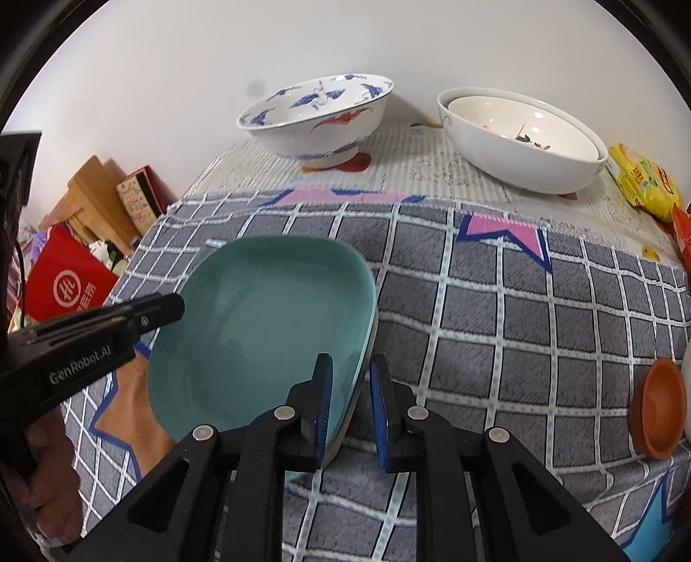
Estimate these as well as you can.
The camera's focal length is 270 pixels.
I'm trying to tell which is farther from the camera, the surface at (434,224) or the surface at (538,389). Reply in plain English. That would be the surface at (434,224).
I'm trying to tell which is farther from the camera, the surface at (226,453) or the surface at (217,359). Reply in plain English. That would be the surface at (217,359).
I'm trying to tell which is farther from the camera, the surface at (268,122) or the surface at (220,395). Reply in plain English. That would be the surface at (268,122).
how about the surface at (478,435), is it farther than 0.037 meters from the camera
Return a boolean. True
